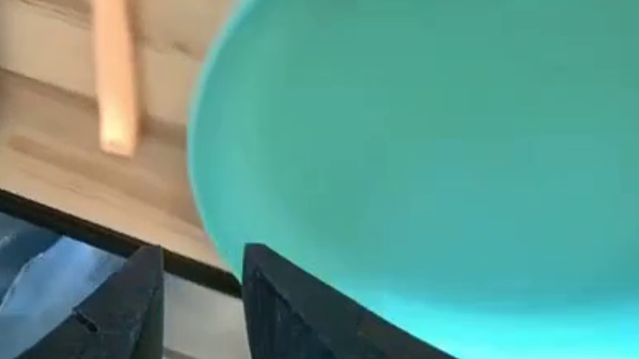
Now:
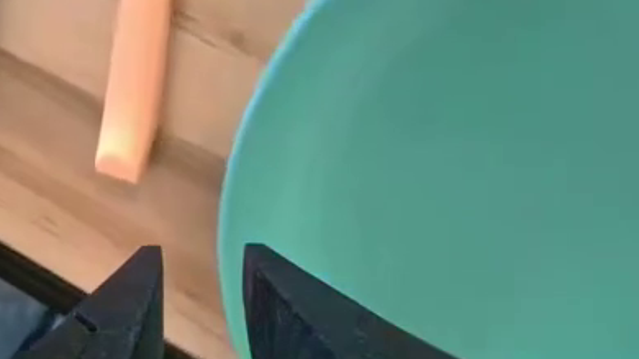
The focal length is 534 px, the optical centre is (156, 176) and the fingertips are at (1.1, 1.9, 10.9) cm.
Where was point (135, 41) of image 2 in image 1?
[110, 61]
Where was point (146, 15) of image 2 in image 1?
[115, 42]
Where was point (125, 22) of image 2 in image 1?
[101, 49]
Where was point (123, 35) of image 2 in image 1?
[101, 57]
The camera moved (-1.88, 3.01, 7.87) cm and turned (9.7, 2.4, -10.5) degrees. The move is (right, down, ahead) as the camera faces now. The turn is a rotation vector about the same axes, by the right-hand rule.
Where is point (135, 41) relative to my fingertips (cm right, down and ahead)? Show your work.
Match in image 1: (110, 61)
Lens distortion: small
Without the rotation = (110, 61) rotated by (-9.7, -2.4, 10.5) degrees = (102, 144)
Parallax in y = 144 - 41 = 103 px
Pixels from centre = 144 - 176 = -32 px
Depth = (focal length · move down - pixels from centre · move ahead) / parallax = (534 · 3.01 - (-32) · 7.87) / 103 = (1607.34 - (-251.84)) / 103 = 1859.18 / 103 = 18.1 cm
Right of the camera = (x - centre x) · depth / focal length = (135 - 156) · 18.1 / 534 = -0.7 cm
Down from the camera = (y - centre y) · depth / focal length = (41 - 176) · 18.1 / 534 = -4.6 cm
From the fingertips = (right, down, depth) - fingertips = (-0.7, -4.6, 18.1) - (1.1, 1.9, 10.9) = (-1.8, -6.5, 7.2) cm
Would closing now pinch that exact spot? no
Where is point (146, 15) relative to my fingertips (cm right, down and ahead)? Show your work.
Match in image 1: (115, 42)
Lens distortion: small
Without the rotation = (115, 42) rotated by (-9.7, -2.4, 10.5) degrees = (110, 127)
Parallax in y = 127 - 15 = 112 px
Pixels from centre = 127 - 176 = -49 px
Depth = (focal length · move down - pixels from centre · move ahead) / parallax = (534 · 3.01 - (-49) · 7.87) / 112 = (1607.34 - (-385.63)) / 112 = 1992.97 / 112 = 17.8 cm
Right of the camera = (x - centre x) · depth / focal length = (146 - 156) · 17.8 / 534 = -0.3 cm
Down from the camera = (y - centre y) · depth / focal length = (15 - 176) · 17.8 / 534 = -5.4 cm
From the fingertips = (right, down, depth) - fingertips = (-0.3, -5.4, 17.8) - (1.1, 1.9, 10.9) = (-1.4, -7.3, 6.9) cm
Would closing now pinch that exact spot? no
